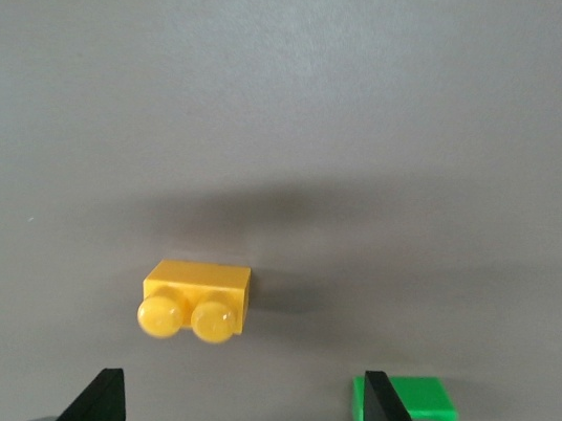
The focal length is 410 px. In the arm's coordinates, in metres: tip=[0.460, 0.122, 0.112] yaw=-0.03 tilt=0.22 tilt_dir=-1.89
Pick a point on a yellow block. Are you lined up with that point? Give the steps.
Yellow block: pixel (197, 295)
Going straight down, the gripper lands at: (267, 266)
Offset right in the picture ≈ -0.039 m
Offset up in the picture ≈ -0.002 m
Picture right, in the arm's axes = (cos(yaw), sin(yaw)) = (cos(-0.03), sin(-0.03)) = (1.000, -0.030)
Picture up, in the arm's axes = (-sin(yaw), cos(yaw)) = (0.030, 1.000)
Move = offset right × picture right + offset up × picture up = -0.039 × (1.000, -0.030) + (-0.002) × (0.030, 1.000) = (-0.039, -0.001) m
Target = tip + move = (0.460, 0.122) + (-0.039, -0.001) = (0.421, 0.121) m
Distance to move = √((-0.039)² + (-0.001)²) = 0.039 m
Lined up (within 0.02 m)? 0.039 ≥ 0.02, so no
